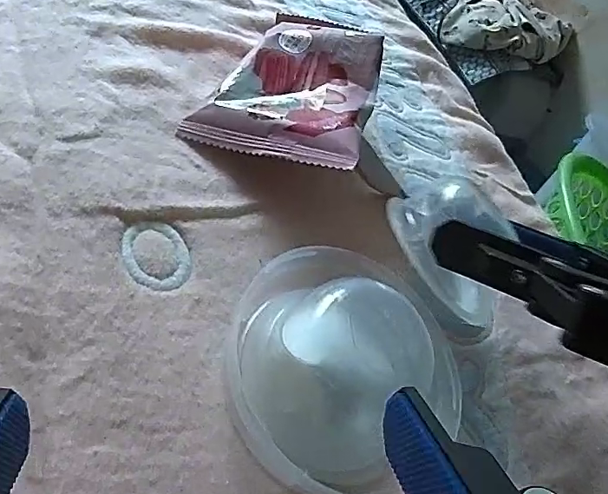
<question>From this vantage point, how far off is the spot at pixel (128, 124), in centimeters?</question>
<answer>about 21.4 cm</answer>
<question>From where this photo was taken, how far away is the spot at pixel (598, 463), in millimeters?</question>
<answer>about 247 mm</answer>
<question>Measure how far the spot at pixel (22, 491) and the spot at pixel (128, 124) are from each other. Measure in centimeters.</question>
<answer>about 15.3 cm</answer>
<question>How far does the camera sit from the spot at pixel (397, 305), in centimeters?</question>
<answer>about 18.4 cm</answer>
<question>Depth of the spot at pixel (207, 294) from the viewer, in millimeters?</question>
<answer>about 187 mm</answer>
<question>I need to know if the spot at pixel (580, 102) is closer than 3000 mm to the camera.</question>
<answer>yes</answer>
